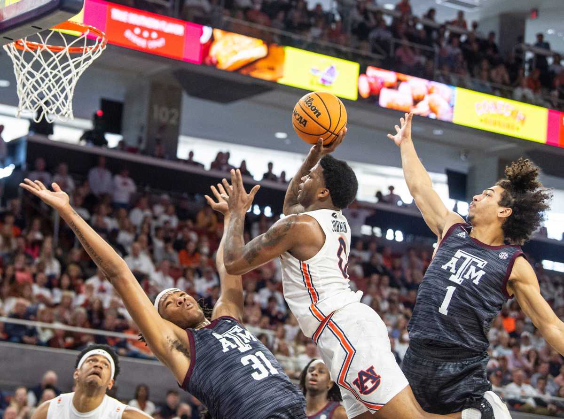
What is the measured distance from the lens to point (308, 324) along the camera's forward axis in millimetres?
4359

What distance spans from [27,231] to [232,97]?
5143 millimetres

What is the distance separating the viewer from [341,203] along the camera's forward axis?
4.56m

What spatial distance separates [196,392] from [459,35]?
16928mm

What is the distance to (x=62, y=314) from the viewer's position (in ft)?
33.8

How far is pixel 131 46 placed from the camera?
1346cm

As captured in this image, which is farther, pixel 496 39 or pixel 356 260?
pixel 496 39

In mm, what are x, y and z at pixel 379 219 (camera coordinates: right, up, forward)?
(2233, -232, 17719)

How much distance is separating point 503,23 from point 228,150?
8.39m

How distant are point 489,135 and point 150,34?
8.38 meters

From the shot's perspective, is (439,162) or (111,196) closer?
(111,196)

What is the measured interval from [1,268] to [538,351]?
31.0 ft

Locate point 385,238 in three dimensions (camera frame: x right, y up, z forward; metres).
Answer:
(2.38, -0.67, 17.80)

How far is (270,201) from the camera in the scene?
1645 cm

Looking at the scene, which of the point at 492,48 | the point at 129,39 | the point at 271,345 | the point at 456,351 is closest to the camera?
the point at 456,351

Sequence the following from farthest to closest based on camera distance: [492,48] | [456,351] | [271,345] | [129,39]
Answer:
[492,48] > [129,39] > [271,345] > [456,351]

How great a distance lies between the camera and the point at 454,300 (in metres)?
4.28

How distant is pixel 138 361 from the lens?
34.6 ft

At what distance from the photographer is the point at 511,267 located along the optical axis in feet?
14.0

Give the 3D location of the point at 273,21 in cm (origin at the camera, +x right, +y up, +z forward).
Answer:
(-18, 385, 1579)

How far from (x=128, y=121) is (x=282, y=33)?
415 cm

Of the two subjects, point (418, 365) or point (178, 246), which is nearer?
point (418, 365)

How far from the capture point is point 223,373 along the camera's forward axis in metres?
4.04
